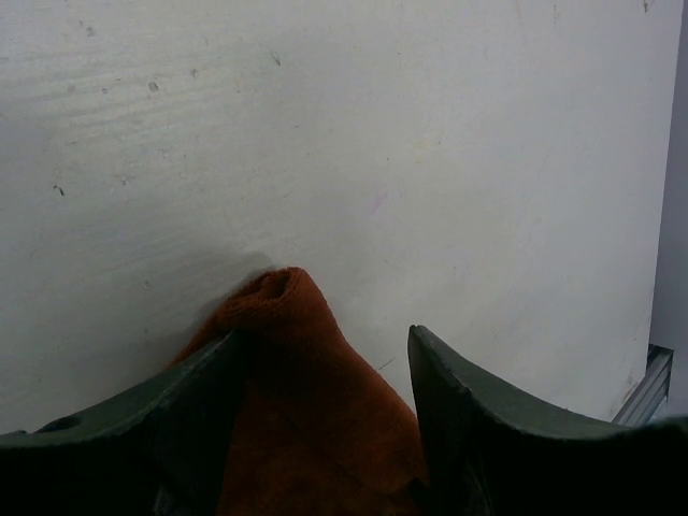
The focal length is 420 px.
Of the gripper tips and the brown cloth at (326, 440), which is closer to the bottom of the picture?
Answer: the brown cloth at (326, 440)
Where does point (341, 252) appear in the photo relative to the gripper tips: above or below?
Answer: above
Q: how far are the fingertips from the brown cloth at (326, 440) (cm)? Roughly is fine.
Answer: 6
